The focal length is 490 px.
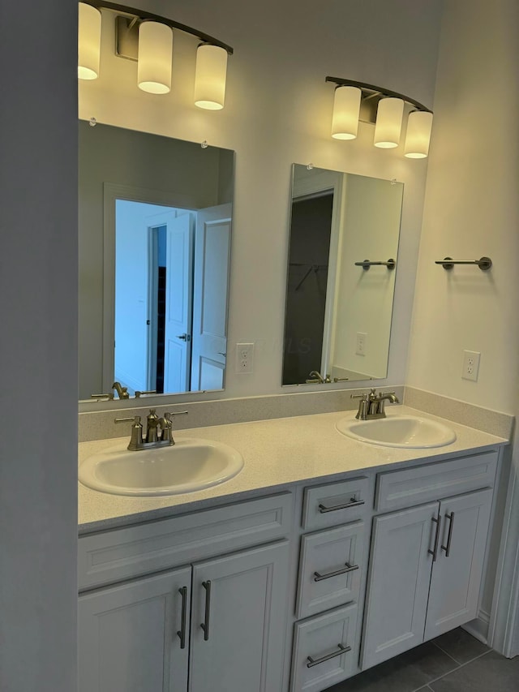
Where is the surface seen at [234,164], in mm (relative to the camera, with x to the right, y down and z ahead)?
(-89, -653, 1748)

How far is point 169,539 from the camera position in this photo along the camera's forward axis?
48.1 inches

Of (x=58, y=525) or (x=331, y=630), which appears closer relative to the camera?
(x=58, y=525)

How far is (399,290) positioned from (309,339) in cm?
55

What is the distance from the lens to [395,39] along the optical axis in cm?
204

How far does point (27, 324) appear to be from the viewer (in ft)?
2.33

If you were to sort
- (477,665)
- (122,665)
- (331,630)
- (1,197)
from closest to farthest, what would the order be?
1. (1,197)
2. (122,665)
3. (331,630)
4. (477,665)

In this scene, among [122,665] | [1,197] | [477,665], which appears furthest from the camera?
[477,665]

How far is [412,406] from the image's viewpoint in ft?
7.57

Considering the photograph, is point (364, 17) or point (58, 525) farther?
point (364, 17)

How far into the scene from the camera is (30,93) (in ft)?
2.23

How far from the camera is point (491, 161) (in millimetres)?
1940

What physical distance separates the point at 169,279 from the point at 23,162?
3.35 ft

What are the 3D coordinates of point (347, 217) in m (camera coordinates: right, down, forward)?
(0.37, -0.55, 2.07)

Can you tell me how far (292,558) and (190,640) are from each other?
35 cm

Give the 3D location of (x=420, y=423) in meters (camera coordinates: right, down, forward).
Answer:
(0.69, 0.33, 2.07)

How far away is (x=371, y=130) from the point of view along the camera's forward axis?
2051 mm

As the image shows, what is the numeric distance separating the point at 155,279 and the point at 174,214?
0.76 ft

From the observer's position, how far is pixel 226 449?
1.54 m

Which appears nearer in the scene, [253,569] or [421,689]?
[253,569]

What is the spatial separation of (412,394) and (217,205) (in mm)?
1279

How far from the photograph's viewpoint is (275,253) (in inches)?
74.3

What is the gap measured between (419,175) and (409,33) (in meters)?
0.58
